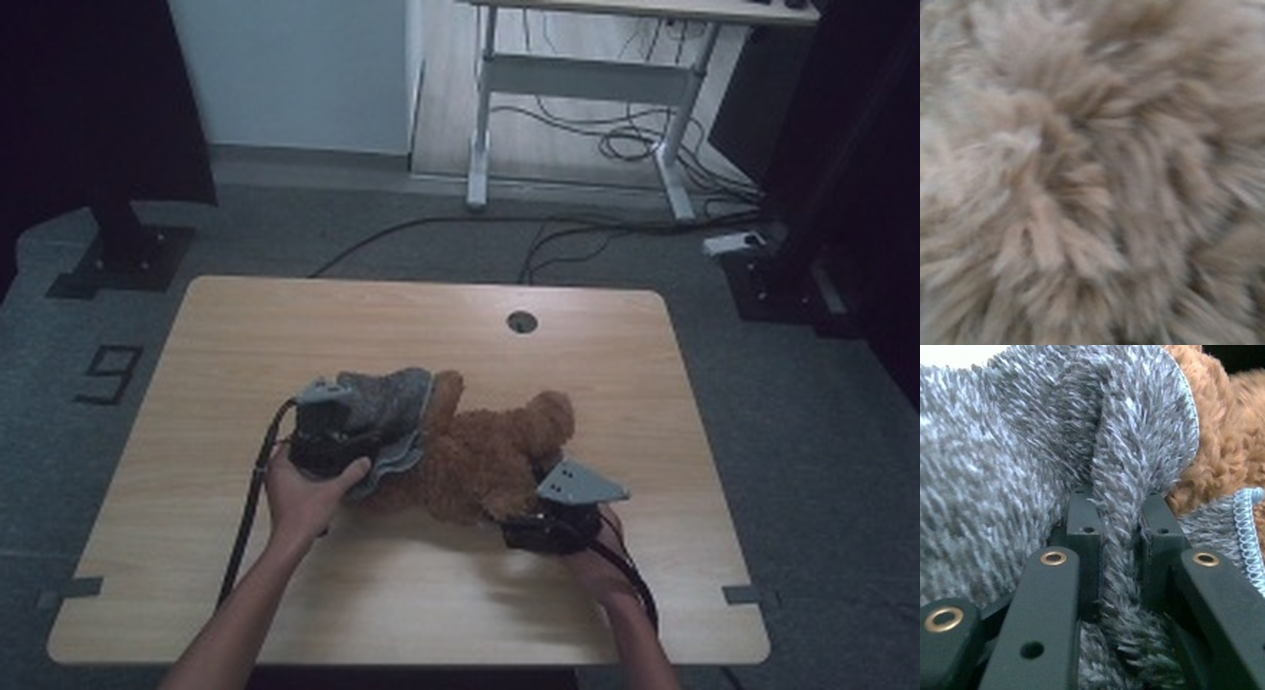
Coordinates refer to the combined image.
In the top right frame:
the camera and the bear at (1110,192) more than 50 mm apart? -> Yep.
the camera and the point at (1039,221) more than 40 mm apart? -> Yep.
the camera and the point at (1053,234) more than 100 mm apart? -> Nope.
